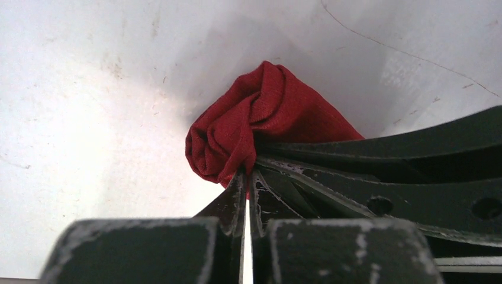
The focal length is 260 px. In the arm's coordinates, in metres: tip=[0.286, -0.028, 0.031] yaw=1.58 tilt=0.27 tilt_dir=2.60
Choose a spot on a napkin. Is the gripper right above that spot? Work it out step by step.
Napkin: at (261, 121)
Going straight down, the gripper lands at: (244, 148)
Offset right in the picture ≈ 0.007 m
Offset up in the picture ≈ 0.034 m
Picture right, in the arm's axes = (cos(yaw), sin(yaw)) = (cos(1.58), sin(1.58)) = (-0.009, 1.000)
Picture up, in the arm's axes = (-sin(yaw), cos(yaw)) = (-1.000, -0.009)
Move = offset right * picture right + offset up * picture up = 0.007 * (-0.009, 1.000) + 0.034 * (-1.000, -0.009) = (-0.034, 0.007) m
Target = tip + move = (0.286, -0.028) + (-0.034, 0.007) = (0.252, -0.021) m
Length of the move = sqrt((-0.034)^2 + 0.007^2) = 0.035 m
Lined up (within 0.02 m)? 0.035 >= 0.02, so no
